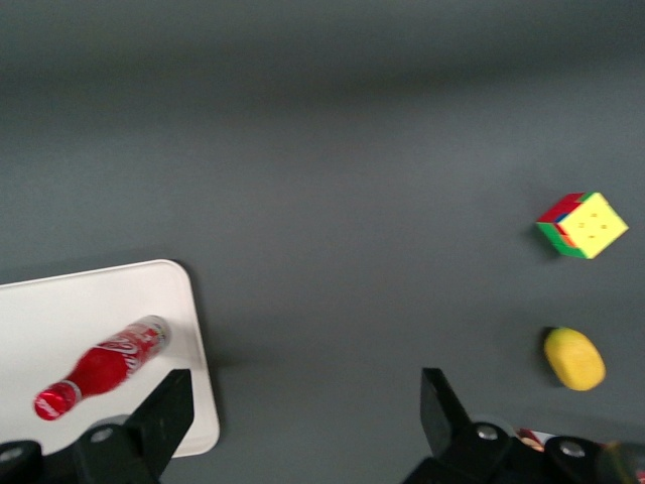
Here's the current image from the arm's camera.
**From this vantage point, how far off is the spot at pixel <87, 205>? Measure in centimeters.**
49.8 centimetres.

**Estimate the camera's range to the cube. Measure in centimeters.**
44.2 centimetres.

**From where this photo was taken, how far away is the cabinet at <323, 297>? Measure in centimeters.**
I can't find the cabinet in this picture.

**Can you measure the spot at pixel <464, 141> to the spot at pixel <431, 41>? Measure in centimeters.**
13.0 centimetres.

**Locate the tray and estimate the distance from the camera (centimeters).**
<60, 313>, 50.7 centimetres

